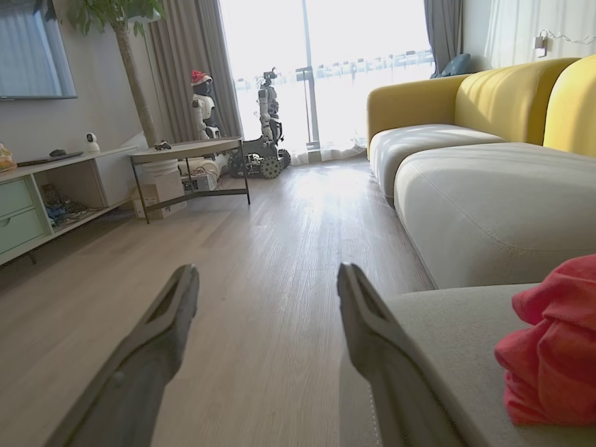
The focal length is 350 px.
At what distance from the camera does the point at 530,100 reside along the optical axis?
62.58 inches

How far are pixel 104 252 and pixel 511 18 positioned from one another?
299.4cm

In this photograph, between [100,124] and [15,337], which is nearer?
[15,337]

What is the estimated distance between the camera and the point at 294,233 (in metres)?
1.801

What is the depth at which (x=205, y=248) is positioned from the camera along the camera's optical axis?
174.6cm

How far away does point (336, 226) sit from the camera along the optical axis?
181.6 centimetres

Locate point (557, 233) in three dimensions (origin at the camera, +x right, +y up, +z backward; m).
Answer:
(0.450, -0.017, -0.648)

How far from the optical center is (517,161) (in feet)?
3.613

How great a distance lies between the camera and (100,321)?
119.1cm

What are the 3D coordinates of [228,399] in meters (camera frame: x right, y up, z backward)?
(-0.163, -0.410, -0.806)

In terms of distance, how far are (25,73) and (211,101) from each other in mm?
1680

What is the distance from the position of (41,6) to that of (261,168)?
6.618 ft

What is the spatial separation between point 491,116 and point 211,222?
1690 millimetres

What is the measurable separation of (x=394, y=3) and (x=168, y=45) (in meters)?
2.329

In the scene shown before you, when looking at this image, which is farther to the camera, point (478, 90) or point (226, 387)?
point (478, 90)

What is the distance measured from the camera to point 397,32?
3.603m

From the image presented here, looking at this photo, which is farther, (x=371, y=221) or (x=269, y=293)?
(x=371, y=221)

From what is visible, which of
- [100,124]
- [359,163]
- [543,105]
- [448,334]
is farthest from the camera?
[359,163]

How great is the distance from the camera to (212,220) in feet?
7.223

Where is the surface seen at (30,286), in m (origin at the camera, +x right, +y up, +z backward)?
(-1.260, -0.298, -1.537)

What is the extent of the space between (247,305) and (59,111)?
2.062 m

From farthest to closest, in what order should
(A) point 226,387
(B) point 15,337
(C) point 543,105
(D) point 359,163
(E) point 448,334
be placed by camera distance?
(D) point 359,163
(C) point 543,105
(B) point 15,337
(A) point 226,387
(E) point 448,334

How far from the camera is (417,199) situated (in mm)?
1208
